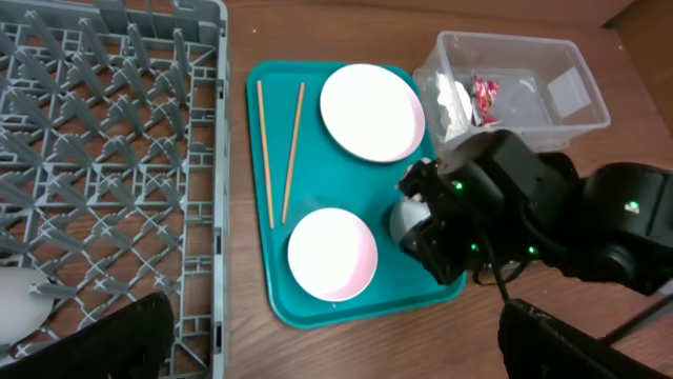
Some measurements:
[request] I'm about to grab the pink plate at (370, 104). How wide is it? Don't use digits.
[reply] eighteen centimetres
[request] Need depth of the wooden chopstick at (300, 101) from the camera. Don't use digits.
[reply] fifty-six centimetres
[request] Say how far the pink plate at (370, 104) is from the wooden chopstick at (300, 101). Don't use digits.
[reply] twelve centimetres
